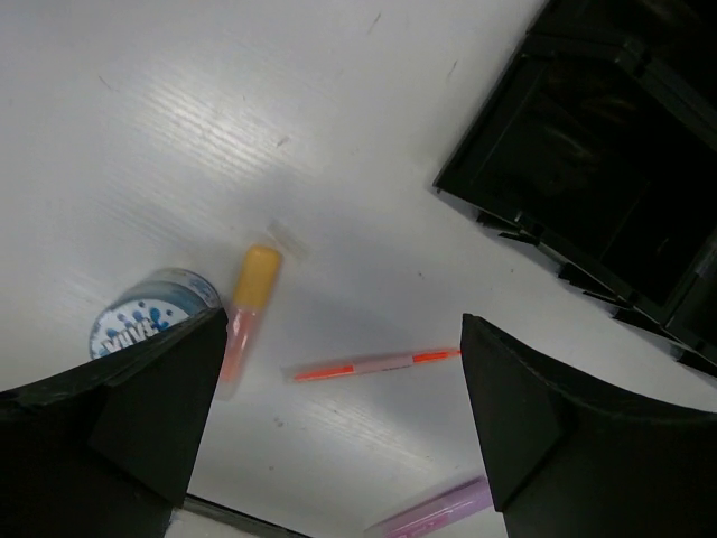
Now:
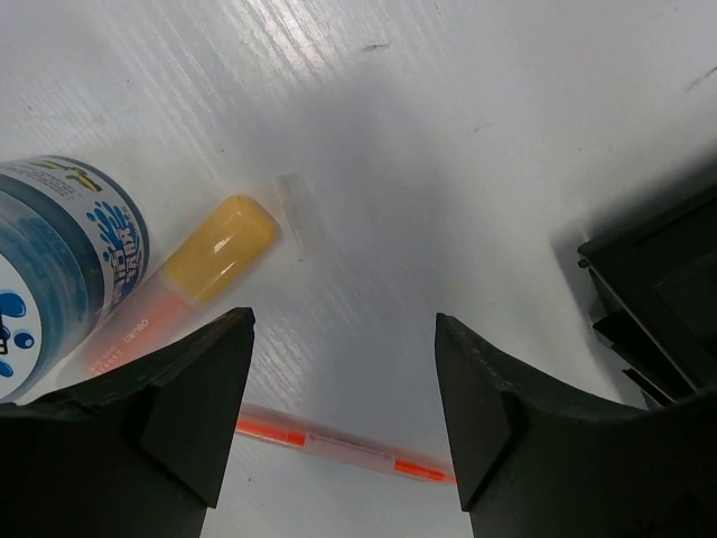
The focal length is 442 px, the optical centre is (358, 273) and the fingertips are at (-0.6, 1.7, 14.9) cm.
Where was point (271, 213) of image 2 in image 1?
[272, 247]
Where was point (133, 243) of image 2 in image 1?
[212, 294]
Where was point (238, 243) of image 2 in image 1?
[264, 270]
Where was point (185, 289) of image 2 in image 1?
[248, 307]
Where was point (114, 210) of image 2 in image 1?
[196, 280]
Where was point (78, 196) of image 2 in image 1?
[181, 279]
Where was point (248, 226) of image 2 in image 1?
[265, 259]
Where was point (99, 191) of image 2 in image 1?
[185, 275]
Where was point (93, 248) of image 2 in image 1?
[200, 296]
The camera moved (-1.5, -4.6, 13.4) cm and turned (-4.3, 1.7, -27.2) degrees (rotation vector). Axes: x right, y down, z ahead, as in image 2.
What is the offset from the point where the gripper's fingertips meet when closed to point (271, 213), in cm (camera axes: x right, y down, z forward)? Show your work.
Same point in image 1: (272, 247)
Lens distortion: small
With the camera's turn undone = (272, 247) rotated by (4.3, -1.7, 27.2) degrees = (287, 174)
Shift in y = 174 - 213 = -39 px
Pixels from centre = 174 - 273 = -99 px
Depth = (focal length · move down - pixels from centre · move ahead) / shift = (442 · (-4.6) - (-99) · 13.4) / (-39) = (-2033.2 - (-1326.6)) / (-39) = -706.6 / (-39) = 18.1 cm
Right of the camera = (x - centre x) · depth / focal length = (271 - 358) · 18.1 / 442 = -3.6 cm
Down from the camera = (y - centre y) · depth / focal length = (213 - 273) · 18.1 / 442 = -2.5 cm
From the fingertips = (right, down, depth) - fingertips = (-3.6, -2.5, 18.1) - (-0.6, 1.7, 14.9) = (-3.0, -4.2, 3.2) cm
If I closed now, would that point be between the fingertips? no
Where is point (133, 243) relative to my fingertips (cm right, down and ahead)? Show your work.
Same point in image 1: (212, 294)
Lens distortion: small
With the camera's turn undone = (212, 294) rotated by (4.3, -1.7, 27.2) degrees = (211, 189)
Shift in x = 211 - 133 = 78 px
Pixels from centre = 211 - 358 = -147 px
Depth = (focal length · move right - pixels from centre · move ahead) / shift = (442 · (-1.5) - (-147) · 13.4) / 78 = (-663 - (-1969.8)) / 78 = 1306.8 / 78 = 16.8 cm
Right of the camera = (x - centre x) · depth / focal length = (133 - 358) · 16.8 / 442 = -8.6 cm
Down from the camera = (y - centre y) · depth / focal length = (243 - 273) · 16.8 / 442 = -1.1 cm
From the fingertips = (right, down, depth) - fingertips = (-8.6, -1.1, 16.8) - (-0.6, 1.7, 14.9) = (-8.0, -2.8, 1.9) cm
If I closed now, would that point be between the fingertips? no
